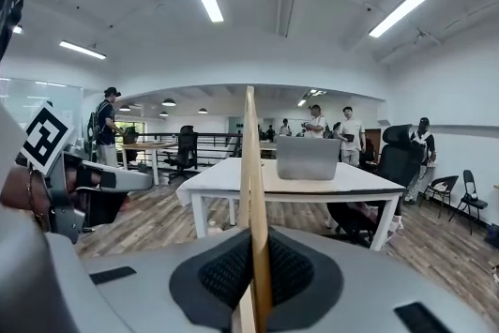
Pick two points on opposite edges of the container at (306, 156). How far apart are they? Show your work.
Physical size ~ 37.6 cm
Edges: (276, 156), (339, 156)
Size in pixels = 339 - 276 = 63 px
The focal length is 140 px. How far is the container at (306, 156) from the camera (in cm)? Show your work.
Depth = focal length * physical size / size in pixels = 140 * 37.6 / 63 = 83.6 cm
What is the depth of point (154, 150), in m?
2.489
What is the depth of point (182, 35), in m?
2.943
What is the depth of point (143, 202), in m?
1.828
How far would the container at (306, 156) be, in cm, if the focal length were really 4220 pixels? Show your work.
Depth = focal length * physical size / size in pixels = 4220 * 37.6 / 63 = 2518.6 cm
